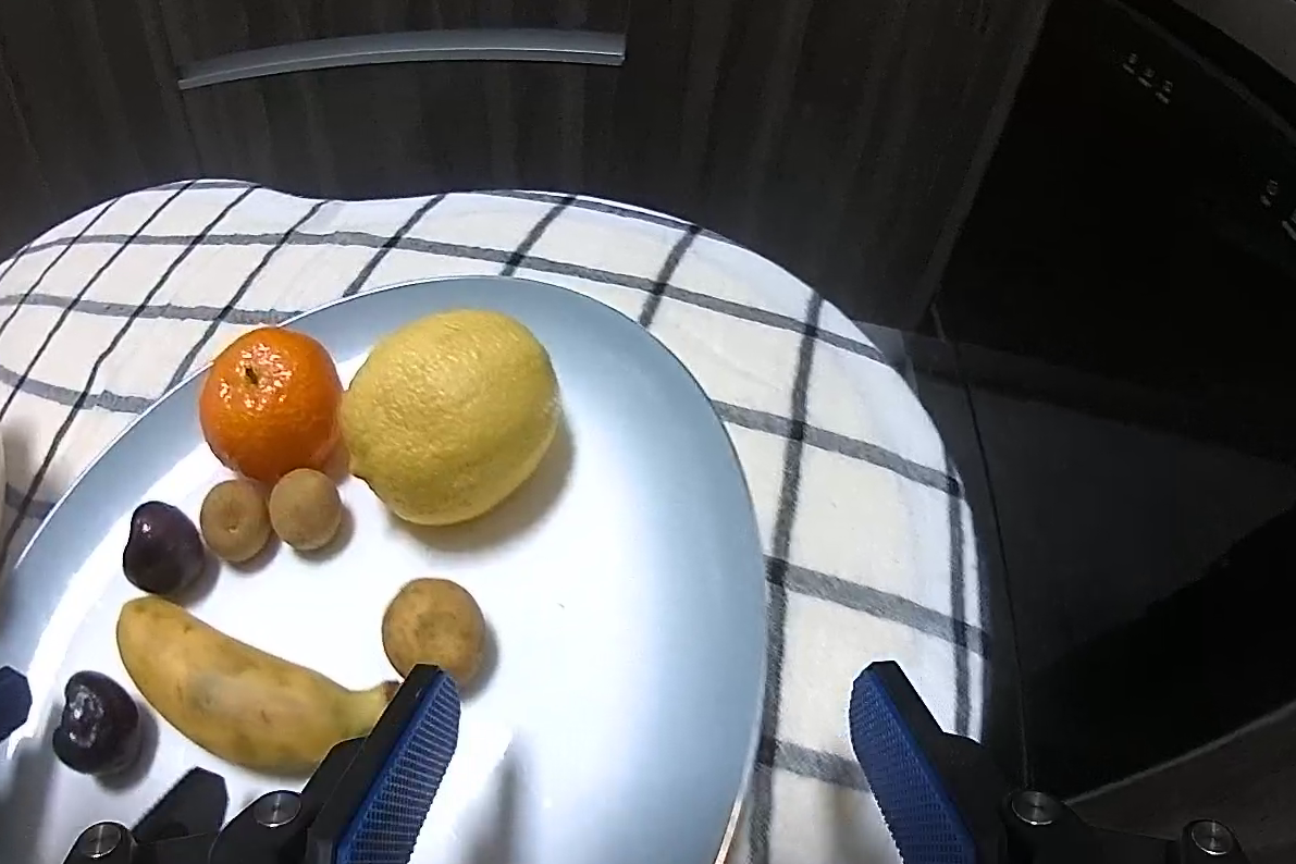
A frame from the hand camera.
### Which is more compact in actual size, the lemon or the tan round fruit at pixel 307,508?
tan round fruit

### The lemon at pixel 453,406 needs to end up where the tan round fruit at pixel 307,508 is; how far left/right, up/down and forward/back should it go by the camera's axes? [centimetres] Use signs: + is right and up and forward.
[-4.9, -2.5, 1.5]

